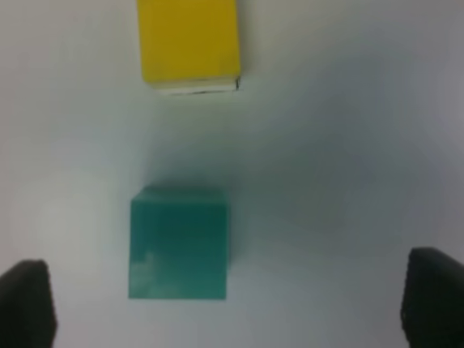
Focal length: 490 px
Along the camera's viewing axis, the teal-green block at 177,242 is 19 cm out.
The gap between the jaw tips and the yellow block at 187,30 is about 11 cm.
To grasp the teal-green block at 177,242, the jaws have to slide left.
